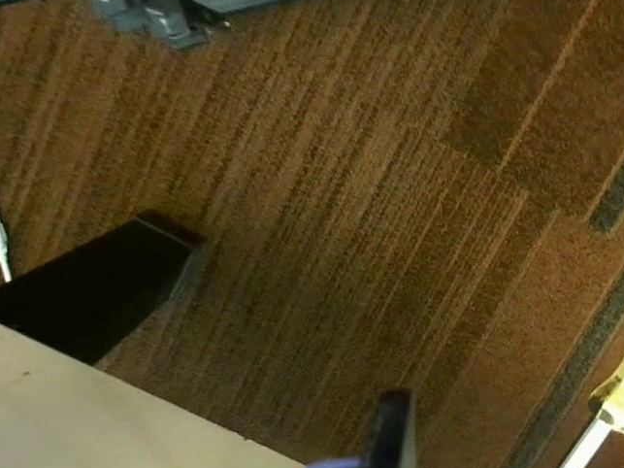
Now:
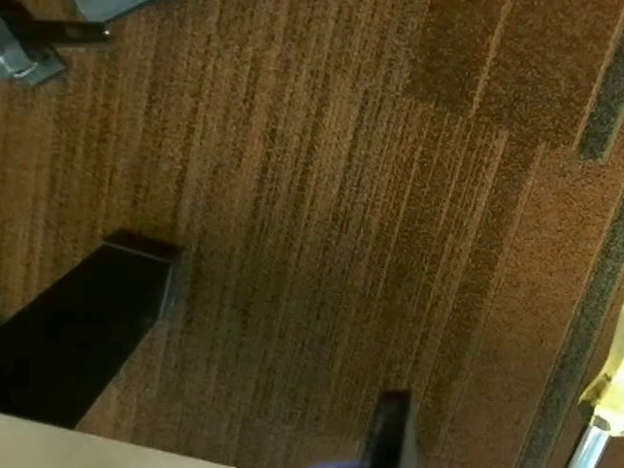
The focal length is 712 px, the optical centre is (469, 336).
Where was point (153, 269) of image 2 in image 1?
[177, 252]
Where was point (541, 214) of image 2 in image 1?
[545, 272]
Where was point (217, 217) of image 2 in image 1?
[245, 217]
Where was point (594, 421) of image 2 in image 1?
[600, 416]
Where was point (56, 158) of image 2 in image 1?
[108, 133]
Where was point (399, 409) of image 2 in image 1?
on the gripper
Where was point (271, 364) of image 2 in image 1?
[263, 365]
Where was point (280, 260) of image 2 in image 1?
[295, 268]
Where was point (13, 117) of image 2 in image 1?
[77, 88]
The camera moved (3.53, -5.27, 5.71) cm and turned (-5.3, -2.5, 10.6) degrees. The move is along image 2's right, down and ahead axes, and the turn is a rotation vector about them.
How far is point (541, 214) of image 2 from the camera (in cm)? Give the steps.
In image 1: (545, 272)
Lens distortion: small
Without the rotation = (545, 272) rotated by (5.3, 2.5, -10.6) degrees = (558, 189)
Shift in y = 189 − 214 = -25 px
Pixels from centre = 189 − 336 = -147 px
Depth = (focal length × move down − pixels from centre × move ahead) ÷ shift = (712 × (-5.27) − (-147) × 5.71) ÷ (-25) = (-3752.24 − (-839.37)) ÷ (-25) = -2912.87 ÷ (-25) = 116.5 cm
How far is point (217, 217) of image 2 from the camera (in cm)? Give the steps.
In image 1: (245, 217)
Lens distortion: small
Without the rotation = (245, 217) rotated by (5.3, 2.5, -10.6) degrees = (251, 191)
Shift in x = 251 − 217 = 34 px
Pixels from centre = 251 − 469 = -218 px
Depth = (focal length × move right − pixels from centre × move ahead) ÷ shift = (712 × 3.53 − (-218) × 5.71) ÷ 34 = (2513.36 − (-1244.78)) ÷ 34 = 3758.14 ÷ 34 = 110.5 cm
